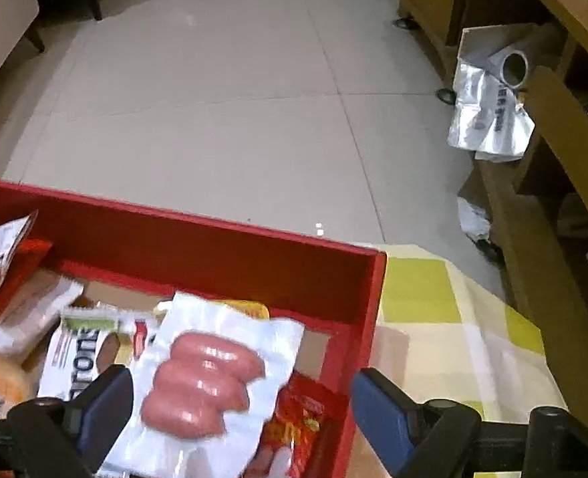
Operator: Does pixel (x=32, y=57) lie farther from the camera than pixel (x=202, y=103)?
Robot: Yes.
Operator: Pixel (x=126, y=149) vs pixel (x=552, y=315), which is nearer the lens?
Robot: From the camera's viewpoint, the closer of pixel (x=126, y=149) and pixel (x=552, y=315) is pixel (x=552, y=315).
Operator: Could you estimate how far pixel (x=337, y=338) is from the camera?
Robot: Looking through the camera, pixel (x=337, y=338) is about 28.5 centimeters away.
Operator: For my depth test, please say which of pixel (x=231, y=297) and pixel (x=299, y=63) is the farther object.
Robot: Comparing pixel (x=231, y=297) with pixel (x=299, y=63), the object at greater depth is pixel (x=299, y=63).
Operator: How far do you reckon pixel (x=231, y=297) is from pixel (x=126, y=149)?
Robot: The distance from pixel (x=231, y=297) to pixel (x=126, y=149) is 61.2 centimeters.
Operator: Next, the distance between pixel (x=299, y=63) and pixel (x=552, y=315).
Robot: Measured in 3D, the distance from pixel (x=299, y=63) to pixel (x=552, y=315) is 76.4 centimeters.
